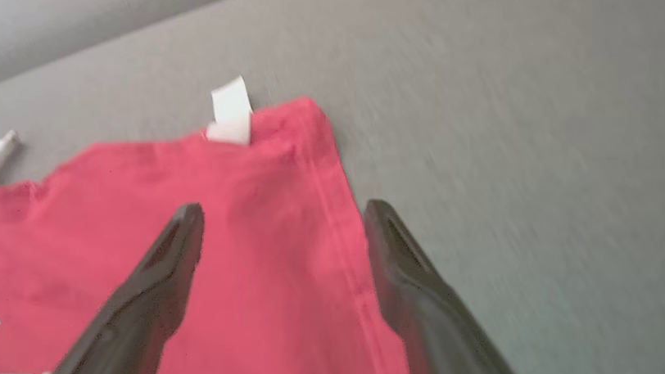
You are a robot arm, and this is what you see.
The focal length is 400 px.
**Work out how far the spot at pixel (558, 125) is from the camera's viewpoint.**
22.9 centimetres

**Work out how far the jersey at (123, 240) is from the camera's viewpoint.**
21.1 centimetres

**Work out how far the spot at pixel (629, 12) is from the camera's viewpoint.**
27.6 centimetres

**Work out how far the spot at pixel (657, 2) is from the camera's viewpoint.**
28.1 centimetres

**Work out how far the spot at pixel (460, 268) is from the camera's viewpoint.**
19.4 centimetres

